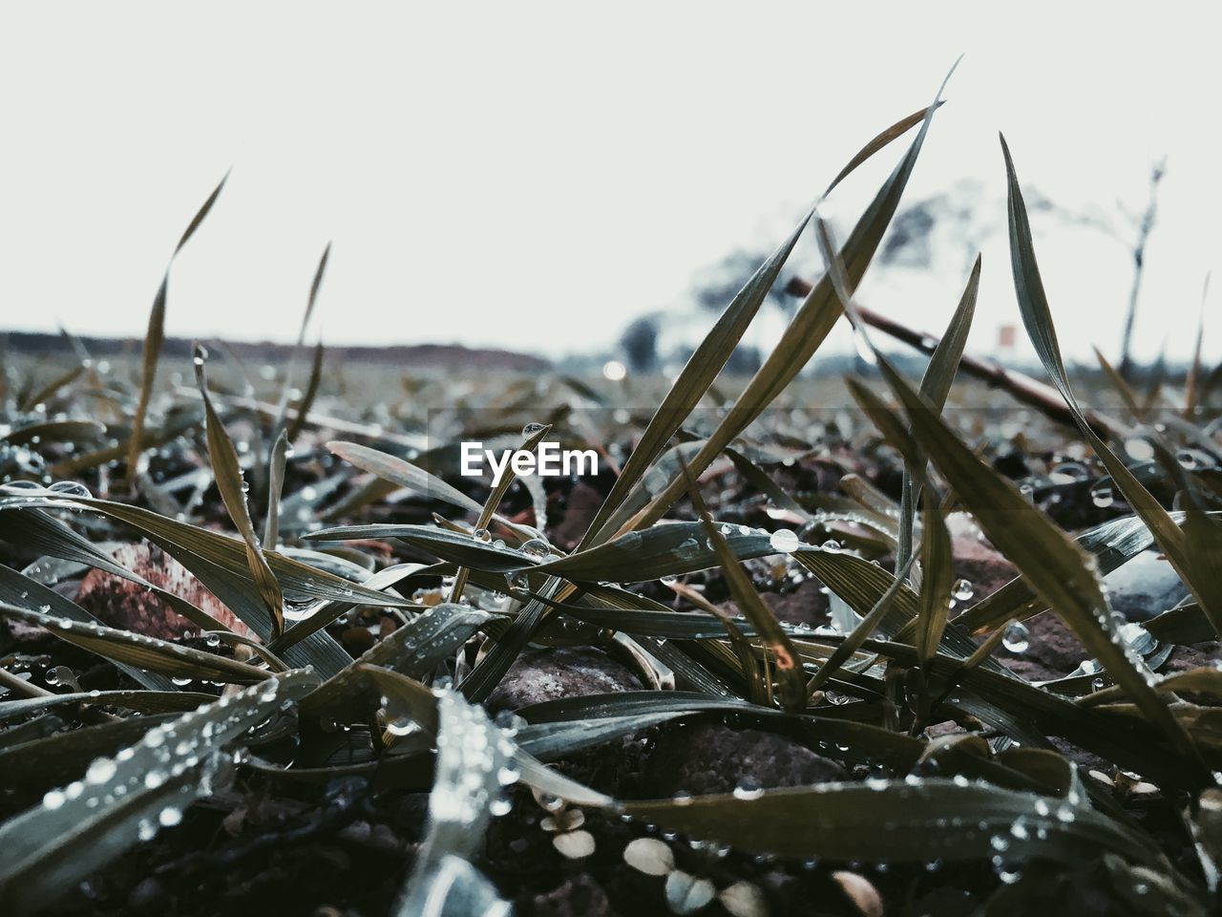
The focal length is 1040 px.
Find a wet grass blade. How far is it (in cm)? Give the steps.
Location: (799, 329)
Opposite edges: (642, 527), (938, 91)
Size in the image = sqrt((938 - 642)**2 + (527 - 91)**2) = 527 px
Physical size ~ 10.9 cm
Depth = focal length * physical size / size in the image = 1040 * 10.9 / 527 = 21.5 cm
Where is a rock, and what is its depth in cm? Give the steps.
Location: (731, 762)
Opposite edges: (650, 759), (843, 769)
Size in the image = sqrt((843 - 650)**2 + (769 - 759)**2) = 193 px
Physical size ~ 4.0 cm
Depth = focal length * physical size / size in the image = 1040 * 4.0 / 193 = 21.6 cm
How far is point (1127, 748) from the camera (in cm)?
20.7
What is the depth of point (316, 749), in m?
0.213
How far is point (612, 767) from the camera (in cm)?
22.8
